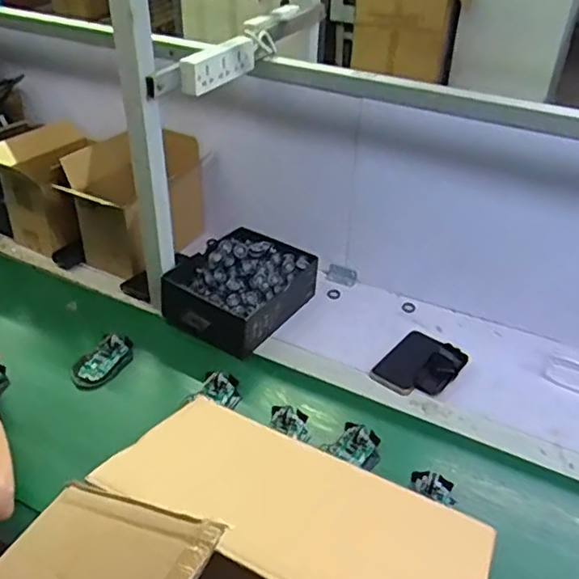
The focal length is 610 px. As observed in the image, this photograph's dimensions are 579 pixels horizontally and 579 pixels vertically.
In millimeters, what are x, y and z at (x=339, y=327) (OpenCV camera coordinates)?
(89, 67, 1093)

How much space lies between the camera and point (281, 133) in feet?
3.82

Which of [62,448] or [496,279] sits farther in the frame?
[496,279]

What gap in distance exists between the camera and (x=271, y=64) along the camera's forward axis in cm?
104.9

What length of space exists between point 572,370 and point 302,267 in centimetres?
48.4

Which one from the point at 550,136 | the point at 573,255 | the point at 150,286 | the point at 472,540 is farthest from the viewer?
the point at 150,286

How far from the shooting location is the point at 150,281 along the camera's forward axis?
1104mm

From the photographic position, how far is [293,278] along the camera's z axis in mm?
1087

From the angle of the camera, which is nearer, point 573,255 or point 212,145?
point 573,255

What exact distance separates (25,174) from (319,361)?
2.072 feet

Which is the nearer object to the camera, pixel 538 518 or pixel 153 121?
pixel 538 518

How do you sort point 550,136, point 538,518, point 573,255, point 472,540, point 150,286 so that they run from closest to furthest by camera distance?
point 472,540 → point 538,518 → point 550,136 → point 573,255 → point 150,286

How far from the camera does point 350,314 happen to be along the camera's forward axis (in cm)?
112.9

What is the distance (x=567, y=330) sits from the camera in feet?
3.64

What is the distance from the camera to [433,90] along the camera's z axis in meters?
0.93

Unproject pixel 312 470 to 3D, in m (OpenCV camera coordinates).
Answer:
(0.024, 0.186, 0.630)

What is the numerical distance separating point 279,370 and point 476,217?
1.430ft

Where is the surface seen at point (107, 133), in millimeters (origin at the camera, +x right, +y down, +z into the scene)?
(-408, -350, 1380)

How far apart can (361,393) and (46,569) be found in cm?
60.0

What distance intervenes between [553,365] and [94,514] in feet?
2.58

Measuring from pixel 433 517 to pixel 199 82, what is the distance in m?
0.69

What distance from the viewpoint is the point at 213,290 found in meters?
1.11

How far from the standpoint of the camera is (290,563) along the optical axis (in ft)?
1.92
